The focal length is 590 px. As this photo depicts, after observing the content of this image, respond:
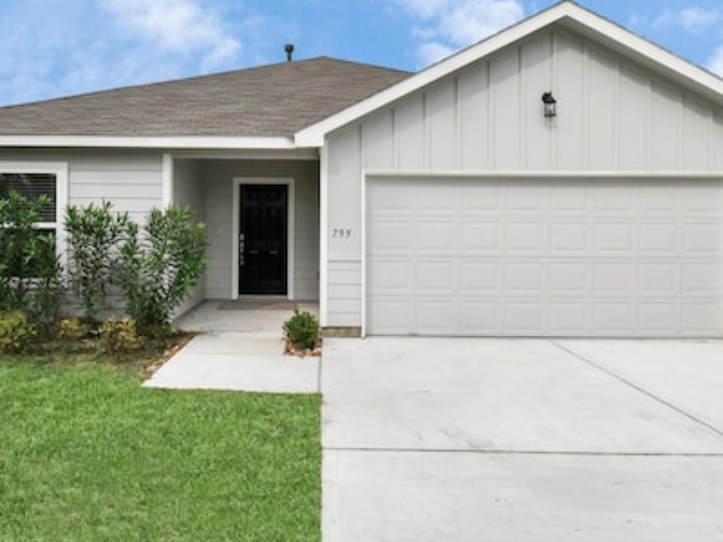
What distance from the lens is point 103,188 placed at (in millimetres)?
8142

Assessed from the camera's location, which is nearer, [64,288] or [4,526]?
[4,526]

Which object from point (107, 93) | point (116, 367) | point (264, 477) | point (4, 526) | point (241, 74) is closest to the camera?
point (4, 526)

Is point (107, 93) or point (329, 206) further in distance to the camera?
point (107, 93)

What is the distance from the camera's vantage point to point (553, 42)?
7.92 metres

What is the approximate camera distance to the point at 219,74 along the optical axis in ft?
40.5

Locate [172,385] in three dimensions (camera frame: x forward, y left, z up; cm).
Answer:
(564, 182, -109)

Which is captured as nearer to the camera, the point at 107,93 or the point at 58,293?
the point at 58,293

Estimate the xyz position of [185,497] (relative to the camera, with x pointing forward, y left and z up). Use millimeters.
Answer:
(3379, 1003, -1273)

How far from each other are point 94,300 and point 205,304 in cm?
297

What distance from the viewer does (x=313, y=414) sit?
4892mm

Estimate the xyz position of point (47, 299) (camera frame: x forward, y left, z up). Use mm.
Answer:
(7680, 4190, -369)

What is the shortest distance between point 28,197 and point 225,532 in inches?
274

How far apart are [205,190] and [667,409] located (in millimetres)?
8128

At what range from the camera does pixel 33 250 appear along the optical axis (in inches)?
278

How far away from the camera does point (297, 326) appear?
23.6ft

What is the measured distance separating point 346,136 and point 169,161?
255cm

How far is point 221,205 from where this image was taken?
35.6 feet

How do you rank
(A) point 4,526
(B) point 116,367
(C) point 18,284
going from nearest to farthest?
1. (A) point 4,526
2. (B) point 116,367
3. (C) point 18,284

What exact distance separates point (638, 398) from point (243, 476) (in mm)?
3851

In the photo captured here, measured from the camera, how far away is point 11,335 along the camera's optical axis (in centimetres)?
670

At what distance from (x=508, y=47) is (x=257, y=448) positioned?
6190mm

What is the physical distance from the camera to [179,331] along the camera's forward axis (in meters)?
8.07
